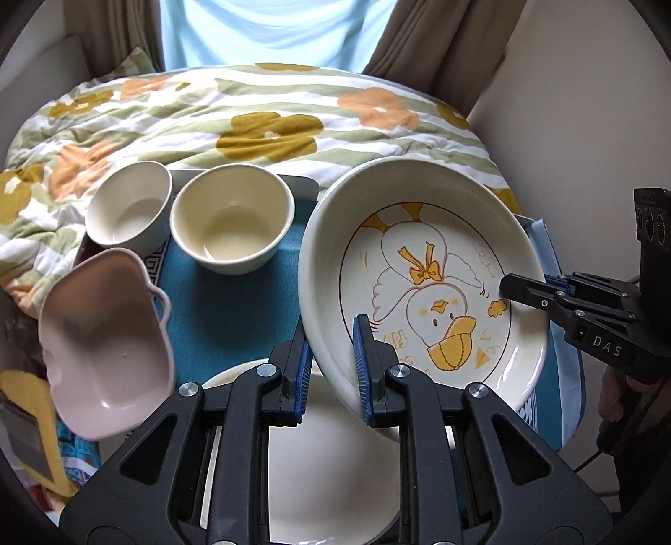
Depth to point 367,146, please. Report lengths in cm. Just the number.
67.0

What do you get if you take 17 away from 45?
Twenty-eight

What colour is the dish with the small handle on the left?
It is a pale pink.

Which of these is closer to the viewer: the plain white plate located at 326,470 or the flowered quilt located at 251,122?
plain white plate

The cream duck plate located at 424,289 or the teal table mat located at 226,310, farther from camera?
teal table mat

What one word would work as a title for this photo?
Dishes

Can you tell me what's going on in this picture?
A black gripper is by a plate with a cartoon duck on it, with bowls and another plate nearby and a flowered quilt behind them.

What's the length of the vector from the plain white plate located at 326,470 to the teal table mat located at 226,310 (cm)? Just the number.
17.1

